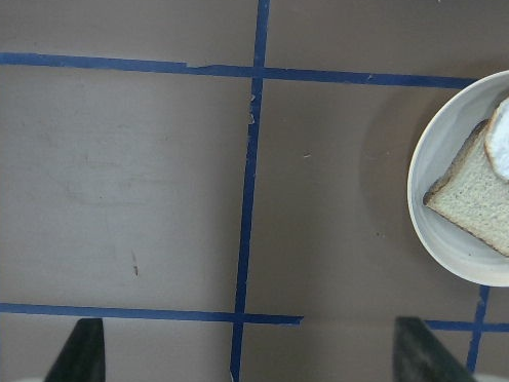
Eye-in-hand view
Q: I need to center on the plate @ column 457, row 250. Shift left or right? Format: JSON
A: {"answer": "right"}
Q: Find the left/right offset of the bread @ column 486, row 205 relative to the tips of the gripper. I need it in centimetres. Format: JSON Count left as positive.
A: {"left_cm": -24.0}
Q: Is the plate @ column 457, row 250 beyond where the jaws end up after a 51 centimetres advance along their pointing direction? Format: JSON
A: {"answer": false}
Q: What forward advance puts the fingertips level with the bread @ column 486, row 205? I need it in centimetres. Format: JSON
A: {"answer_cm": 27.5}
